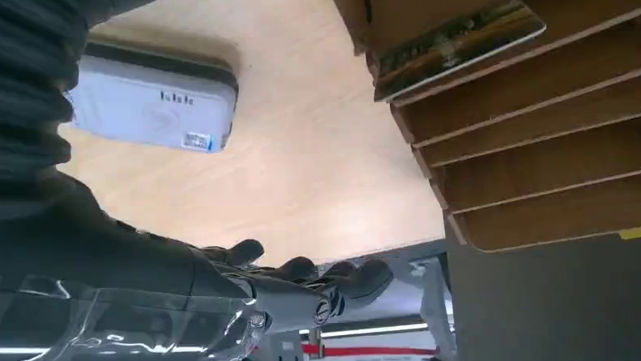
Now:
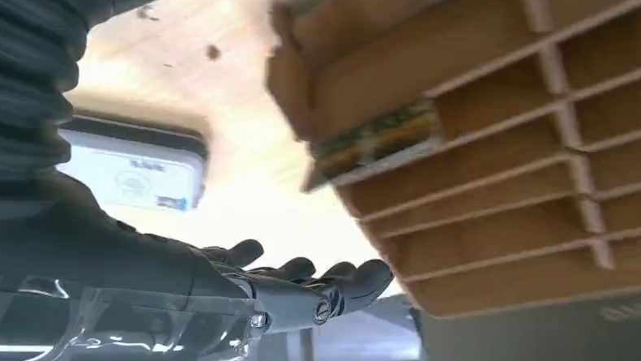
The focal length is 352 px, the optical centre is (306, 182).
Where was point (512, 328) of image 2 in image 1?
[547, 268]
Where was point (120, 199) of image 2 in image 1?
[145, 137]
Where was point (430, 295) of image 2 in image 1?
[478, 228]
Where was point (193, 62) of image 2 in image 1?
out of view
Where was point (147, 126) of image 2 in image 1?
[174, 56]
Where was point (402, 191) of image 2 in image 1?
[464, 113]
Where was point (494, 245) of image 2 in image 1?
[557, 173]
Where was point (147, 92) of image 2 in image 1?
[174, 14]
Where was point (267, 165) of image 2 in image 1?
[299, 100]
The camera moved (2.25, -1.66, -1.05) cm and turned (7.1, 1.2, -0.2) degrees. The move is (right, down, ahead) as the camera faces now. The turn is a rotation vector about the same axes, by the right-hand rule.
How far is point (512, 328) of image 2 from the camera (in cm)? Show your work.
Match in image 1: (547, 268)
Lens distortion: small
Without the rotation = (547, 268) rotated by (-7.1, -1.2, 0.2) degrees = (545, 315)
Shift in x = 545 - 512 = 33 px
Pixels from centre = 545 - 306 = 239 px
Depth = (focal length * move right - pixels from centre * move ahead) / shift = (352 * 2.25 - 239 * (-1.05)) / 33 = (792 - (-250.95)) / 33 = 1042.95 / 33 = 31.6 cm
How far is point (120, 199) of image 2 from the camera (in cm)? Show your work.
Match in image 1: (145, 137)
Lens distortion: small
Without the rotation = (145, 137) rotated by (-7.1, -1.2, 0.2) degrees = (137, 180)
Shift in y = 180 - 199 = -19 px
Pixels from centre = 180 - 182 = -2 px
Depth = (focal length * move down - pixels from centre * move ahead) / shift = (352 * (-1.66) - (-2) * (-1.05)) / (-19) = (-584.32 - 2.1) / (-19) = -586.42 / (-19) = 30.9 cm
